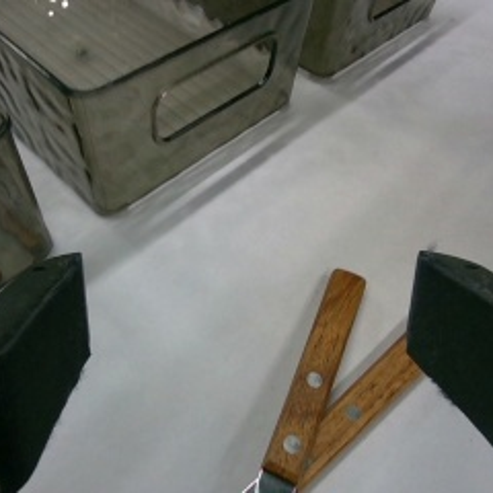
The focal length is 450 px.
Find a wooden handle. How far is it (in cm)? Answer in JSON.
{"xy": [305, 403], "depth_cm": 16.3}
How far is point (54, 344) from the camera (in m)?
0.080
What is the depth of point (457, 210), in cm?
24.5
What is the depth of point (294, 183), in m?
0.251
